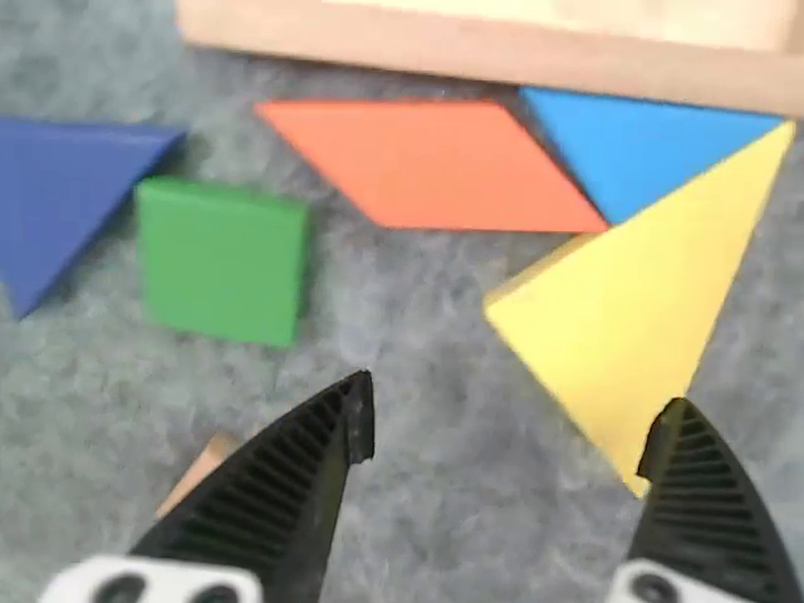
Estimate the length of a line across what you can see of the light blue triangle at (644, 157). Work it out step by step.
Actual span ≈ 2.1 cm
Endpoints: (639, 210), (651, 102)
Span in the image = √((651 - 639)² + (210 - 102)²) = 109 px
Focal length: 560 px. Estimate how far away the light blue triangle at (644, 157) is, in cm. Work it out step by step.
Distance = focal length · actual span / span in the image = 560 · 2.1 / 109 = 10.8 cm
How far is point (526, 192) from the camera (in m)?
0.12
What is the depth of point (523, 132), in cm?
11.3
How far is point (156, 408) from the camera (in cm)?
16.1
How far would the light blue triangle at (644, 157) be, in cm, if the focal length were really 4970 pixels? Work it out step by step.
Distance = focal length · actual span / span in the image = 4970 · 2.1 / 109 = 95.8 cm
